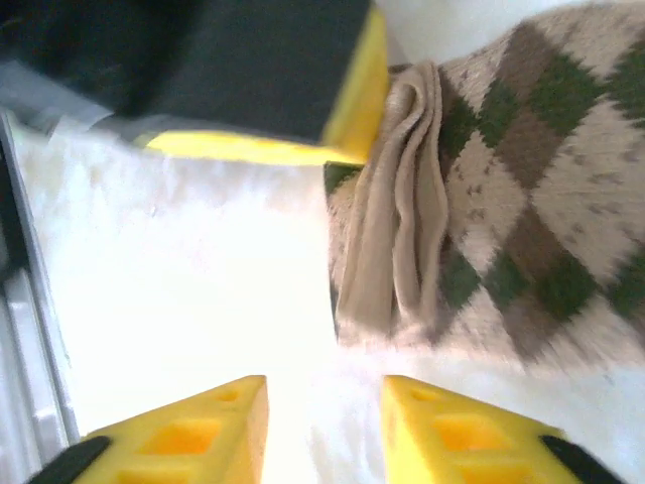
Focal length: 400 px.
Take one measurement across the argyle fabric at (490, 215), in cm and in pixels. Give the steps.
Real span ≈ 8.1 cm
Edge pixels: (490, 45), (490, 359)
Apparent span = 359 - 45 = 314 px
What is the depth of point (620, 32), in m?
0.080
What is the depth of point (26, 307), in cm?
22.5
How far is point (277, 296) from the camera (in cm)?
14.5
